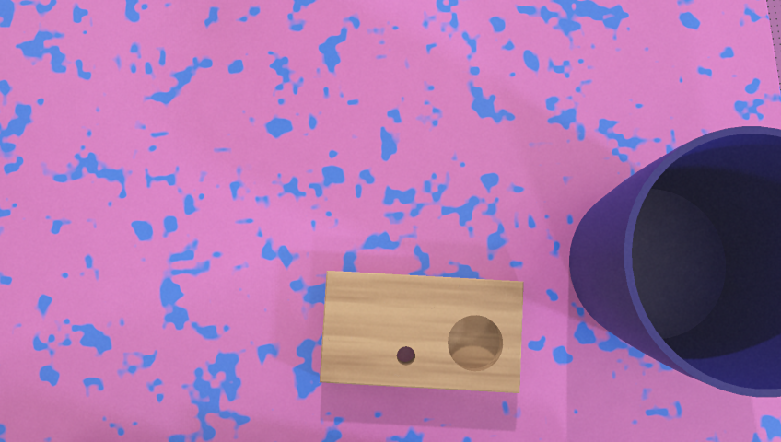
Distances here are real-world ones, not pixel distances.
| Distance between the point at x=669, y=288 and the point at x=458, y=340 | 3.3 in |
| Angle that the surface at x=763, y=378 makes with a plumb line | 3° |
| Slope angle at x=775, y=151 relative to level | 87° |
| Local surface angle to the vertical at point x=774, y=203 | 5° |
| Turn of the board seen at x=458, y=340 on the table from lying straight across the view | 3° |
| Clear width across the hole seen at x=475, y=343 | 0.8 in |
